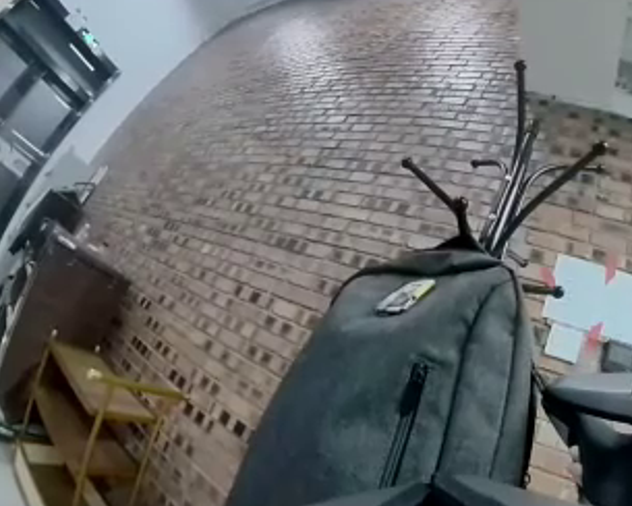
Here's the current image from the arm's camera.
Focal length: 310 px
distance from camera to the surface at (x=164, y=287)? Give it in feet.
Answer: 4.8 feet
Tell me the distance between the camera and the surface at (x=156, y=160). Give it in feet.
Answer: 7.6 feet
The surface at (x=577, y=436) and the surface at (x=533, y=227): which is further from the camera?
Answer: The surface at (x=533, y=227)
